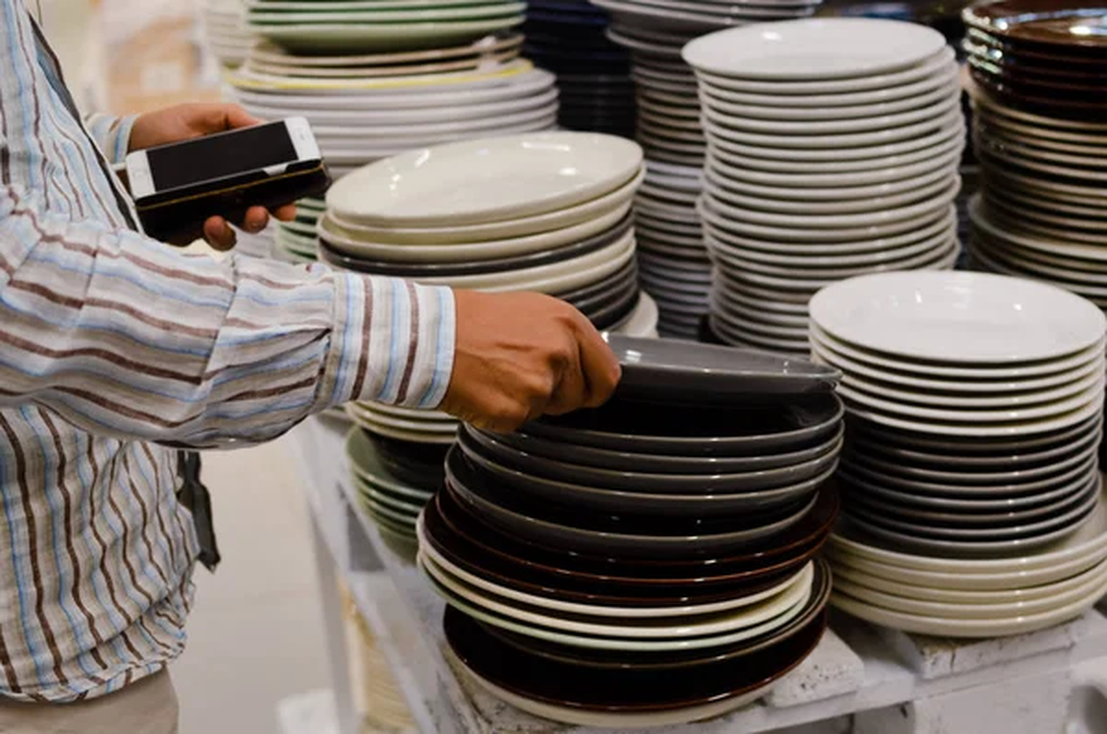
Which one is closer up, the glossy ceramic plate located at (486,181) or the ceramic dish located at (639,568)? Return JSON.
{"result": "ceramic dish"}

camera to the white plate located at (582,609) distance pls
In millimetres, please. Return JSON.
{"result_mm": 1426}

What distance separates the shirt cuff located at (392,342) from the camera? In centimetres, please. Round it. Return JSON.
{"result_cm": 131}

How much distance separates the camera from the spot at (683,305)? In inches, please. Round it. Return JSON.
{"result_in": 83}

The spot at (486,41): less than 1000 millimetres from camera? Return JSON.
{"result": false}

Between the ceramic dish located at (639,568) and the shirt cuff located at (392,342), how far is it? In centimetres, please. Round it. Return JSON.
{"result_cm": 26}

